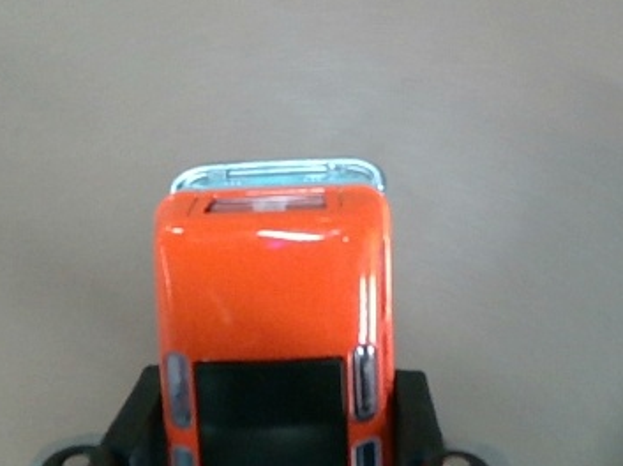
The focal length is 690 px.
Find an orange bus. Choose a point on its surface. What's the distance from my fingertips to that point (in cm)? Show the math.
Where the fingertips would meet: at (289, 408), depth: about 16.4 cm
Orange bus: at (269, 249), depth: about 12.6 cm
Ahead = object depth - fingertip depth = 12.6 - 16.4 = -3.8 cm
Right of the fingertips: about -0.1 cm
Down from the fingertips: about -4.3 cm
Straight-line distance = sqrt(ahead^2 + right^2 + down^2) = sqrt((-3.8)^2 + (-0.1)^2 + (-4.3)^2) = 5.7 cm
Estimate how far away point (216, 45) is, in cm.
30.2
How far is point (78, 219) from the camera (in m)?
0.294
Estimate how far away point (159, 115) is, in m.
0.299
